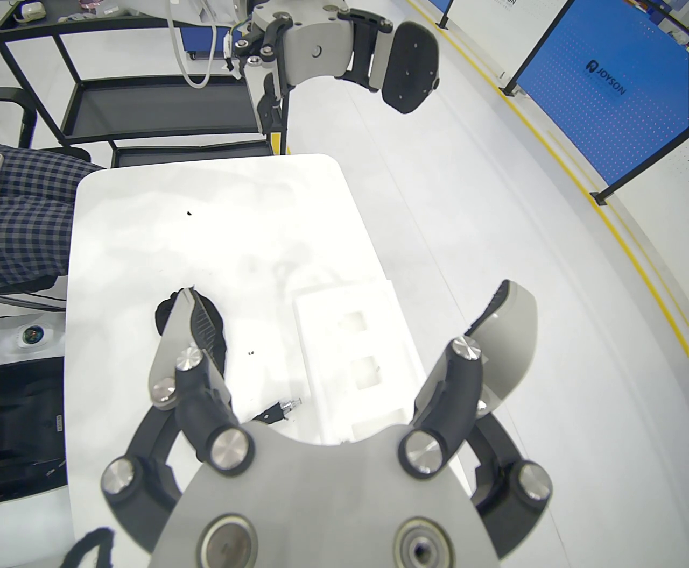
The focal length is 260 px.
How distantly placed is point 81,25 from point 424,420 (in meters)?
1.12

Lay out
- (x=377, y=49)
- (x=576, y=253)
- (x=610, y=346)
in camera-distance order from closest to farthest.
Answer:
(x=377, y=49)
(x=610, y=346)
(x=576, y=253)

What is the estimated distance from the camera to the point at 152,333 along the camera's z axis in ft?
1.42

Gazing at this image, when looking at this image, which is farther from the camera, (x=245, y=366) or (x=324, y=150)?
(x=324, y=150)

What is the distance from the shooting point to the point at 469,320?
130.7 centimetres

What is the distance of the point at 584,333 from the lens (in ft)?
4.68

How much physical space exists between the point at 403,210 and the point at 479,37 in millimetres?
3162

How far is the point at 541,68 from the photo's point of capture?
7.976 feet

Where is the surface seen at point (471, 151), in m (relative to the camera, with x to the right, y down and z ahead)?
(1.100, -1.004, 2.025)

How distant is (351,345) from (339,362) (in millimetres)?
39

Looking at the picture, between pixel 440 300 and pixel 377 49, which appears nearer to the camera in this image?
pixel 377 49

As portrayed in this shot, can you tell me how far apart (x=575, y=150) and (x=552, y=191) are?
0.88 metres

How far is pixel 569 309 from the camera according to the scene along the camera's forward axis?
1.49 m

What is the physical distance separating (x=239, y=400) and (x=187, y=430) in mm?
410

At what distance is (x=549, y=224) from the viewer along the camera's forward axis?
5.993 feet

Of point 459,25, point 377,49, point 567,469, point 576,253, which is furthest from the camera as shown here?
point 459,25

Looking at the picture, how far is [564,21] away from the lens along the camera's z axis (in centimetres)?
208.2

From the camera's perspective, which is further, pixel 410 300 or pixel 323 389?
pixel 410 300

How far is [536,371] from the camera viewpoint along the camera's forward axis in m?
1.25

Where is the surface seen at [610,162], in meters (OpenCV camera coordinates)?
(2.524, -1.032, 2.119)

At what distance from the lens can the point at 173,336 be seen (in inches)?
3.71

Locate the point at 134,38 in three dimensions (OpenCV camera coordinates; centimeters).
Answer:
(-152.9, -179.2, 174.3)

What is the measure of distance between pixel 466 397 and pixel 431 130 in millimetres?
2410
